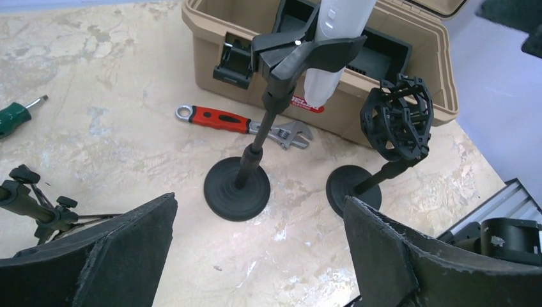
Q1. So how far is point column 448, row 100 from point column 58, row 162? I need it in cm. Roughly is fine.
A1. I get 62 cm.

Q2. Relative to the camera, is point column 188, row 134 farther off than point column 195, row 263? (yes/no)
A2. Yes.

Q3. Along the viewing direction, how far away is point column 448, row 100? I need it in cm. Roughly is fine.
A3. It's 45 cm away.

